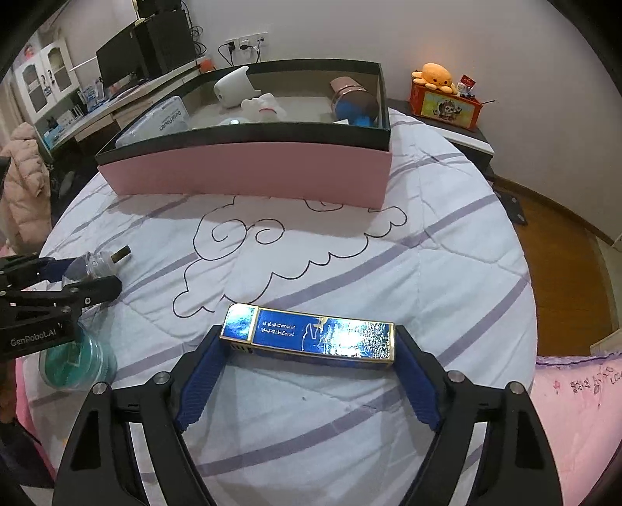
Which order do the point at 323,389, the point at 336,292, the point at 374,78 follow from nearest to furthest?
the point at 323,389 → the point at 336,292 → the point at 374,78

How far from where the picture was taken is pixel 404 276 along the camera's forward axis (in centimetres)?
12.5

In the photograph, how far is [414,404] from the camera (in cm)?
7.7

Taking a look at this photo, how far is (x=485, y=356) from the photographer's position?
0.095 meters

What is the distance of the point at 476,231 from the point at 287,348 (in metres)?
0.145

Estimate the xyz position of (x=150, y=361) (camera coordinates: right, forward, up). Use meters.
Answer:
(-0.091, 0.110, -0.055)

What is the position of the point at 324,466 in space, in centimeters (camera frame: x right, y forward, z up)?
(0.8, 7.9, -8.9)

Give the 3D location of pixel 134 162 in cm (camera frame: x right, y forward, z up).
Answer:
(-15.2, 15.6, 9.2)

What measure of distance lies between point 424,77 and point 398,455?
1194 millimetres

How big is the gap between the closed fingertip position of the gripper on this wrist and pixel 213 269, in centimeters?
6.9

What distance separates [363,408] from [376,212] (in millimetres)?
117

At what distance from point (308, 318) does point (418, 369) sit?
5.3cm

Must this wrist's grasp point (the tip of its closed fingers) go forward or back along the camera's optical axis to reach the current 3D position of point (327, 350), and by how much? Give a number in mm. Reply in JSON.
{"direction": "back", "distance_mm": 31}

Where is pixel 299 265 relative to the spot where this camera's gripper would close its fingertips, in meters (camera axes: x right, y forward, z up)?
(-0.005, 0.006, 0.037)

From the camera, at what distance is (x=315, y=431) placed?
0.089 meters

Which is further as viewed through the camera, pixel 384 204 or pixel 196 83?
pixel 196 83

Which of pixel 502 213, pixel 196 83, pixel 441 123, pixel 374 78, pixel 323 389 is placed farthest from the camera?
pixel 441 123

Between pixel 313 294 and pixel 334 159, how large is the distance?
0.078 m

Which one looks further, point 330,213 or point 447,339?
point 330,213

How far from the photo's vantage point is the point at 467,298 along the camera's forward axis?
11.4cm

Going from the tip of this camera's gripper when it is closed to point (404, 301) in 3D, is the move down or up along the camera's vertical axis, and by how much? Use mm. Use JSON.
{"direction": "up", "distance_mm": 18}

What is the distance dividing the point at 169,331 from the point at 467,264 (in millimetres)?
183

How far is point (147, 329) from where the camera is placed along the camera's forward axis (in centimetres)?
12.1

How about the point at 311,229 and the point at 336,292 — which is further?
the point at 311,229

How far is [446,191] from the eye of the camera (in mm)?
157

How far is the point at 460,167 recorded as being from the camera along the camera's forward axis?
0.174 m

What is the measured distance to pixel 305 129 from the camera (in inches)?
4.66
